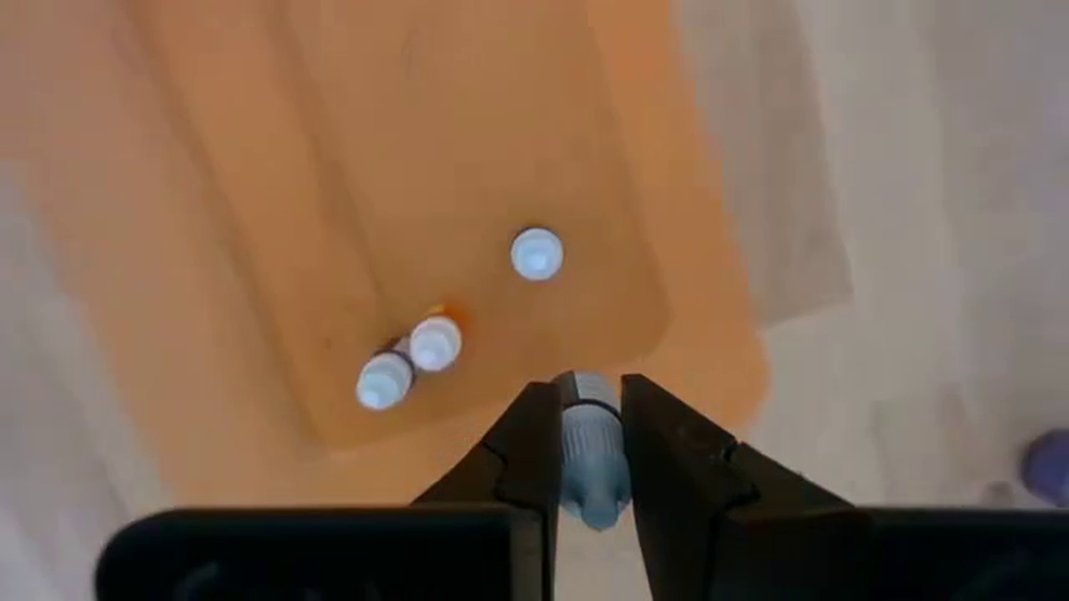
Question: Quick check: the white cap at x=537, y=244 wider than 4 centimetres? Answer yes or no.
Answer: no

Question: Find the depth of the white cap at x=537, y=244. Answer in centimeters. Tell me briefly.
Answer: It's about 17.9 centimetres away.

